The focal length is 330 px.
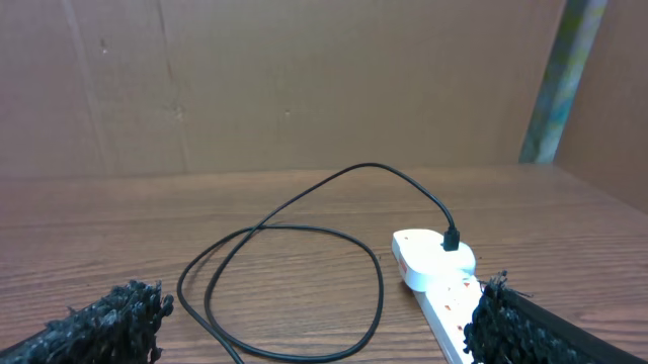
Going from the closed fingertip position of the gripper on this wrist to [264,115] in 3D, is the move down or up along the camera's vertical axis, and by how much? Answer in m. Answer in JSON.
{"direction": "up", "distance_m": 0.152}

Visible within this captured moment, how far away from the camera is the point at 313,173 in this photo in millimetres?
624

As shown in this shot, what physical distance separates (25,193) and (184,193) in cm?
27.1

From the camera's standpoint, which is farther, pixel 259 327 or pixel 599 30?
pixel 599 30

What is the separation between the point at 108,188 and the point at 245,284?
370mm

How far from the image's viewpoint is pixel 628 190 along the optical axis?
525 millimetres

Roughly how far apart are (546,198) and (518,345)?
0.56 metres

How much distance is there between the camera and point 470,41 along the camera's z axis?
0.57 m

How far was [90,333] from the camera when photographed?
66 millimetres

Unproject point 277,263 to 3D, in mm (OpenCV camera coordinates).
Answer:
(-51, 99, 391)

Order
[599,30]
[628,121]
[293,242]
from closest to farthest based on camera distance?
[293,242] < [628,121] < [599,30]

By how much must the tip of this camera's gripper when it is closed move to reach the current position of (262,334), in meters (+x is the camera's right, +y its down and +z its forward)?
(-0.054, 0.107, 0.207)

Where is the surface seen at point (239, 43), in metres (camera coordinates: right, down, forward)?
(-0.135, -0.226, 0.541)

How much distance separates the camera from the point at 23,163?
58.8cm

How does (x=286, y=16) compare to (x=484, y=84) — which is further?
(x=484, y=84)

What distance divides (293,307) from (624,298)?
0.34 meters

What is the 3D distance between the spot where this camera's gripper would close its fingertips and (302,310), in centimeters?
25.1

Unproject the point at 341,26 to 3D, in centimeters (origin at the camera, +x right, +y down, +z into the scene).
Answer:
(3.4, -25.6, 54.4)

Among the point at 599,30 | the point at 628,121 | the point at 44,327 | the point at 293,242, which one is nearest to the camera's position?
the point at 44,327

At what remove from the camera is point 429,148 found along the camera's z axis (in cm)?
64.8

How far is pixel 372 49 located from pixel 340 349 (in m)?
0.47

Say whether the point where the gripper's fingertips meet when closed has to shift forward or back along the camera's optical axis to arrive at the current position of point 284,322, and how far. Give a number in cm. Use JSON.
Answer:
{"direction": "forward", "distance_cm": 22.0}

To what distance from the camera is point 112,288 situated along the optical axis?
1.152 feet

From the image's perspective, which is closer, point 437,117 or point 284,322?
point 284,322

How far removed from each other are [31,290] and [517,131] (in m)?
0.80

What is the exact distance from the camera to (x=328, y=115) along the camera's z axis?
0.60 m

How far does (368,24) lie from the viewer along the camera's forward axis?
54.6 centimetres
